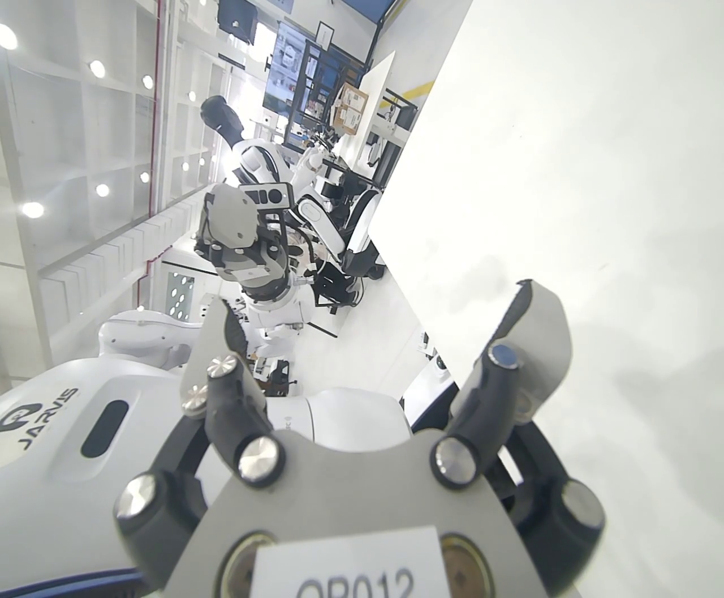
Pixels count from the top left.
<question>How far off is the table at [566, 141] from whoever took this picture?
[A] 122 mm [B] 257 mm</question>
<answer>[B] 257 mm</answer>
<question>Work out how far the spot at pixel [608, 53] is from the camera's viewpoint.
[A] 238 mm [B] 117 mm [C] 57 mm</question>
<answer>[A] 238 mm</answer>
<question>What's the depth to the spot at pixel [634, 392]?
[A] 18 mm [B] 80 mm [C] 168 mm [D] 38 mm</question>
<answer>[C] 168 mm</answer>
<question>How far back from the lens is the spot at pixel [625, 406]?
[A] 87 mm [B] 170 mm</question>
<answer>[B] 170 mm</answer>
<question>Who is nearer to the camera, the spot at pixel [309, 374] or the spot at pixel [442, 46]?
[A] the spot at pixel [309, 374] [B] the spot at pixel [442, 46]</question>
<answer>[B] the spot at pixel [442, 46]</answer>
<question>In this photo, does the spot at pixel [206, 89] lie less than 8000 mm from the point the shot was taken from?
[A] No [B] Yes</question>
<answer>[B] Yes</answer>
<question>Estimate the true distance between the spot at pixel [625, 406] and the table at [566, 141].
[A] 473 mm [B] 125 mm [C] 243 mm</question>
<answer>[C] 243 mm</answer>
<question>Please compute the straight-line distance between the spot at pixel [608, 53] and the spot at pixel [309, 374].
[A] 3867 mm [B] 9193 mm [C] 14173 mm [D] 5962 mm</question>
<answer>[A] 3867 mm</answer>
